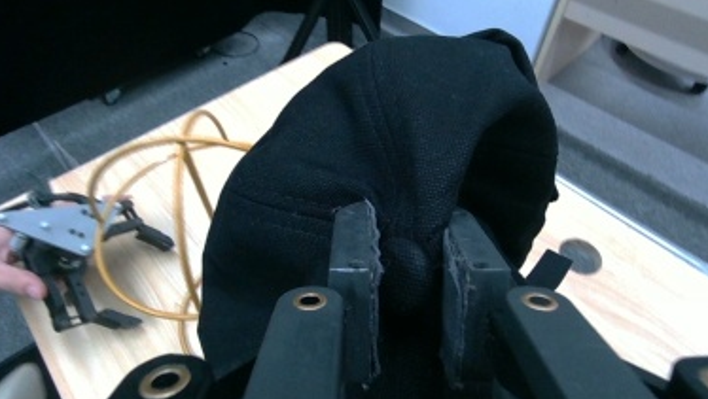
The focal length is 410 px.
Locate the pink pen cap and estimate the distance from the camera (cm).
I can't tell, because I don't see any pink pen cap.
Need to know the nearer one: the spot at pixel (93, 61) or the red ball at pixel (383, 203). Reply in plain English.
I don't see the red ball anywhere in the frame.
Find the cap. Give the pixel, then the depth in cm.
(390, 163), 11 cm
